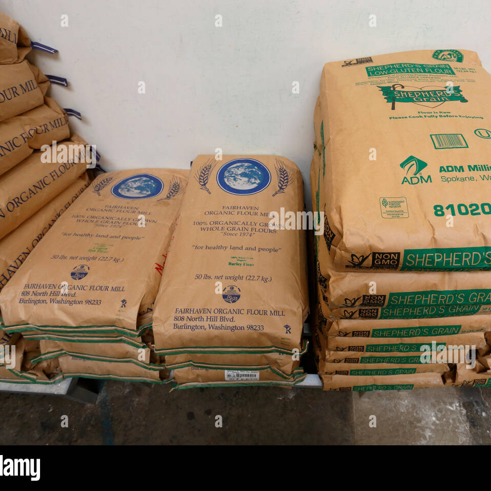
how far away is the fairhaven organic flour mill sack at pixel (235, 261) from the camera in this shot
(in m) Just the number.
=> 0.829
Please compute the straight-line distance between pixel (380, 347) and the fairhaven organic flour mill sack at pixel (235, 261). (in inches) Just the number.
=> 15.4
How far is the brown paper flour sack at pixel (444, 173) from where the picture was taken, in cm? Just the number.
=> 66.0
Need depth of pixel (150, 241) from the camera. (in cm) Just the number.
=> 89.7
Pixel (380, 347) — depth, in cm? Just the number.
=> 84.0
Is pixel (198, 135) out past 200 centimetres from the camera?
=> No
